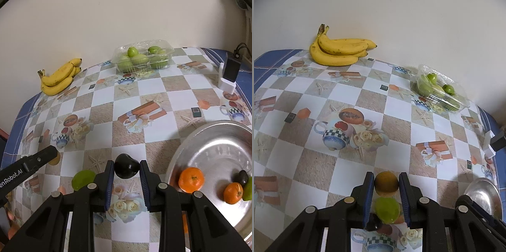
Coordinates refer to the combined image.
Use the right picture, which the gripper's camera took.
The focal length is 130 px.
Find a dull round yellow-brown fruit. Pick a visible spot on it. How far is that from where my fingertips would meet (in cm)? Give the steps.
Where the fingertips would meet: at (384, 175), depth ≈ 13.1 cm
Dull round yellow-brown fruit: at (386, 183), depth ≈ 11.8 cm
Ahead = object depth − fingertip depth = 11.8 − 13.1 = -1.3 cm
Right of the fingertips ≈ 0.2 cm
Down from the fingertips ≈ 0.4 cm
Distance = √(ahead² + right² + down²) = √((-1.3)² + 0.2² + 0.4²) = 1.4 cm
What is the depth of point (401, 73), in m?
0.403
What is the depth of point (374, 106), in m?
0.291
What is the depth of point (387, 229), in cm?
17.9
